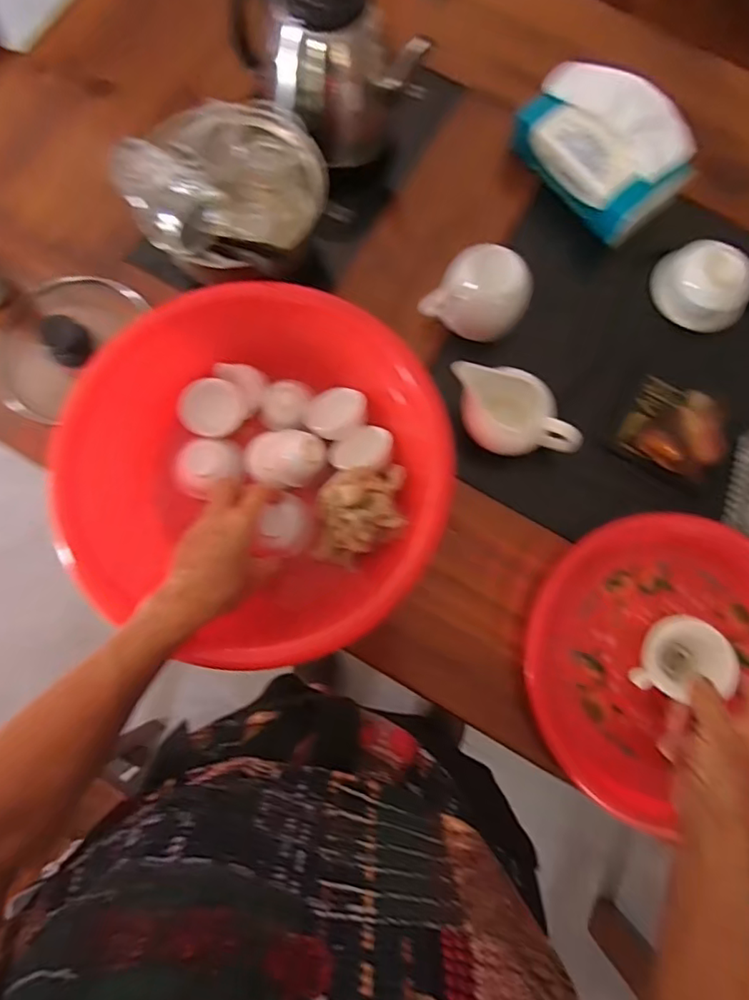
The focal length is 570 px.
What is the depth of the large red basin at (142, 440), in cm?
47.9
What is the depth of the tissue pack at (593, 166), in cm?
56.1
